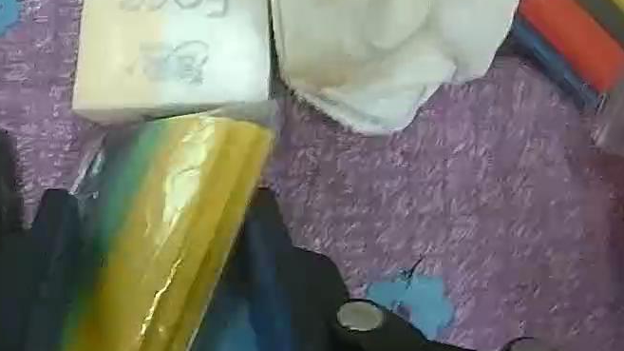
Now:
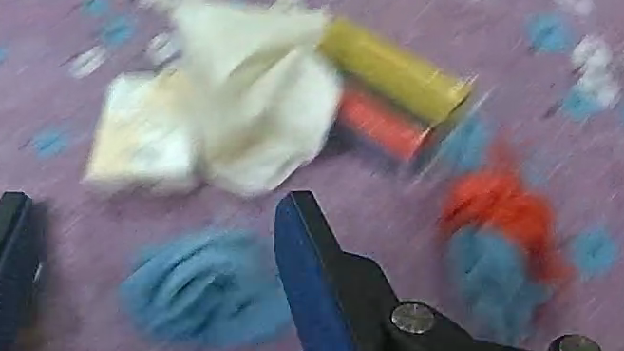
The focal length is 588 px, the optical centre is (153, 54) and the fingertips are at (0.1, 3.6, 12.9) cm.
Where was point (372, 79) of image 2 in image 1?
out of view
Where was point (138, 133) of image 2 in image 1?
[162, 17]
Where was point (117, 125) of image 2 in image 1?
out of view
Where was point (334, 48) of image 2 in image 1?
out of view
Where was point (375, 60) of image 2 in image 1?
out of view
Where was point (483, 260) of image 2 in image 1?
out of view
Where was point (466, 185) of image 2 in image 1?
out of view
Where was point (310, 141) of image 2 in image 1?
[474, 47]
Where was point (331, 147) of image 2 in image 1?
[496, 58]
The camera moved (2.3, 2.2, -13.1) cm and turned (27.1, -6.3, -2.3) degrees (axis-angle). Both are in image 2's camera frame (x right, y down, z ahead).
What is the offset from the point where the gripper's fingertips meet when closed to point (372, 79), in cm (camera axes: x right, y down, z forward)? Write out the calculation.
In image 1: out of view, so can't triangulate
Depth ≈ 24.8 cm
Right of the camera ≈ 9.7 cm
Down from the camera ≈ 1.1 cm
Offset = (right, down, depth) - fingertips = (9.7, 1.1, 24.8) - (0.1, 3.6, 12.9) = (9.6, -2.5, 11.9) cm
Between the fingers? no
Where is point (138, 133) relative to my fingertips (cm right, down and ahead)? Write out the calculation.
In image 1: (162, 17)
Lens distortion: small
Corrected for the turn = (162, 17) rotated by (-27.1, 6.3, 2.3) degrees = (228, 313)
Disparity in y = 313 - 133 = 180 px
Pixels from centre = 313 - 54 = 259 px
Depth = (focal length × move down - pixels from centre × move ahead) / disparity = (588 × 2.2 - 259 × (-13.1)) / 180 = (1293.6 - (-3392.9)) / 180 = 4686.5 / 180 = 26.0 cm
Right of the camera = (x - centre x) × depth / focal length = (138 - 153) × 26.0 / 588 = -0.7 cm
Down from the camera = (y - centre y) × depth / focal length = (133 - 54) × 26.0 / 588 = 3.5 cm
Offset = (right, down, depth) - fingertips = (-0.7, 3.5, 26.0) - (0.1, 3.6, 12.9) = (-0.8, -0.1, 13.1) cm
Between the fingers? no
